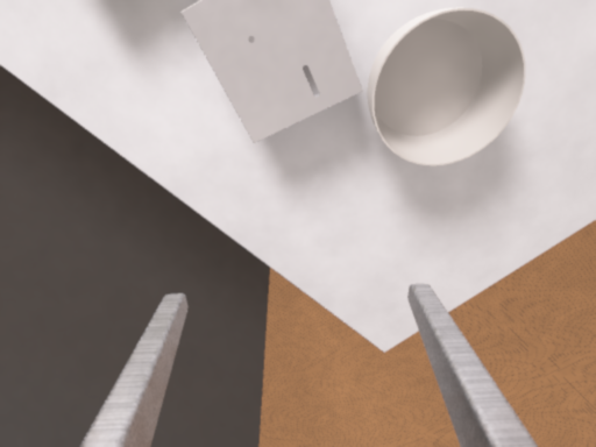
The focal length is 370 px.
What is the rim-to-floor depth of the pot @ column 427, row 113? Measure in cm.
6

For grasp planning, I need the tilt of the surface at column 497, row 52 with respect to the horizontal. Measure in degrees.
80

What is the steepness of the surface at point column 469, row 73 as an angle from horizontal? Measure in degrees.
0

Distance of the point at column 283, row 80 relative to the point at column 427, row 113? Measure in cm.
16

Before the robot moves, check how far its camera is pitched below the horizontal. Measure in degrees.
59

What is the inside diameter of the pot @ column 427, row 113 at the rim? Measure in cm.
13

